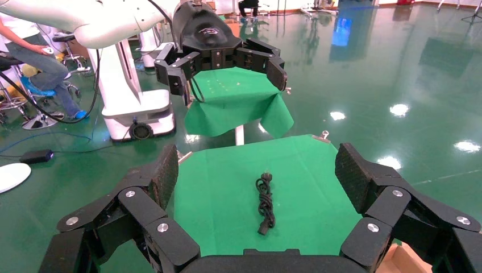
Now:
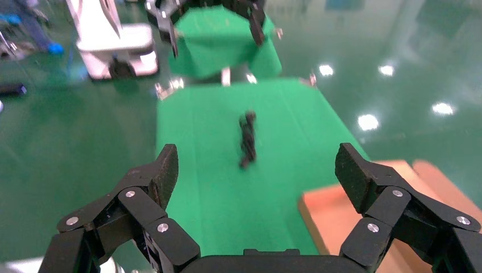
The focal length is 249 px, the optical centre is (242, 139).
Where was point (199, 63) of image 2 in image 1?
[213, 123]
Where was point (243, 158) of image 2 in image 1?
[261, 222]
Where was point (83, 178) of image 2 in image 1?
hidden
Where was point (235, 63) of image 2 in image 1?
[248, 120]
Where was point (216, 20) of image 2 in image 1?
[228, 82]
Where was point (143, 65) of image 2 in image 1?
[161, 125]
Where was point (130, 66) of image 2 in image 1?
[149, 127]
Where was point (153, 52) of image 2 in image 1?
[171, 113]
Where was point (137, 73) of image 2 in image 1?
[155, 133]
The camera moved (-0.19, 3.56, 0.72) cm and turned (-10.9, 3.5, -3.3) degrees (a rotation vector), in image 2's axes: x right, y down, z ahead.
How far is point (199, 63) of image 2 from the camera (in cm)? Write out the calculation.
In image 1: (213, 123)
Lens distortion: small
With the camera's turn undone = (213, 123) rotated by (10.9, -3.5, 3.3) degrees = (199, 72)
Disparity in y = 72 - 63 = 9 px, too small to triangulate
Estimated depth ≈ 118.2 cm
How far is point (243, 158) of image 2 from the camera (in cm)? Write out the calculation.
In image 1: (261, 222)
Lens distortion: small
With the camera's turn undone = (261, 222) rotated by (10.9, -3.5, 3.3) degrees = (242, 172)
Disparity in y = 172 - 158 = 14 px
Pixels from centre = 172 - 139 = 33 px
Depth = (focal length · move down - pixels from centre · move ahead) / disparity = (249 · 3.56 - 33 · 0.72) / 14 = (886.44 - 23.76) / 14 = 862.68 / 14 = 61.6 cm
